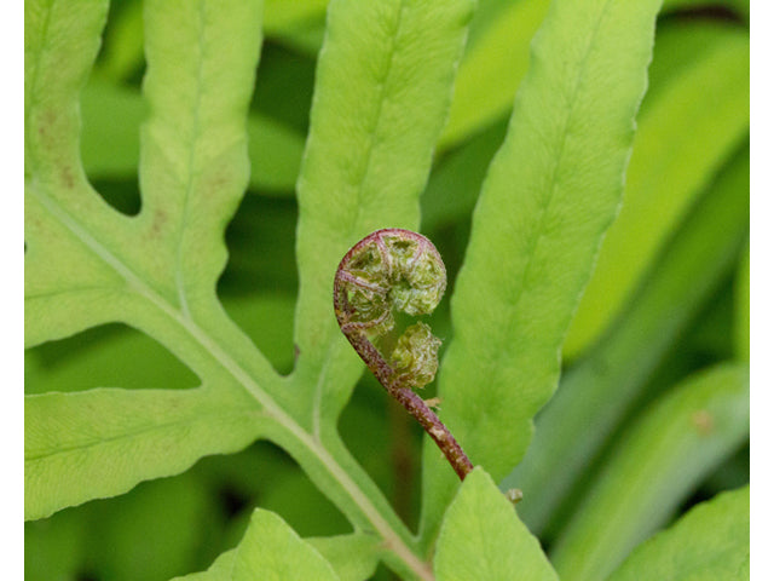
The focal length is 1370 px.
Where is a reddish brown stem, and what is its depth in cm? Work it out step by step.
Position in the image: (380, 362)
Edges: (351, 251), (460, 478)
Apparent span = √((460 − 351)² + (478 − 251)²) = 252 px
Actual span ≈ 4.0 cm
Distance = focal length × actual span / apparent span = 1370 × 4.0 / 252 = 21.7 cm
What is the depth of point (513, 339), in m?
0.249
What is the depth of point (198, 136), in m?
0.263
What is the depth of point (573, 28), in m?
0.240
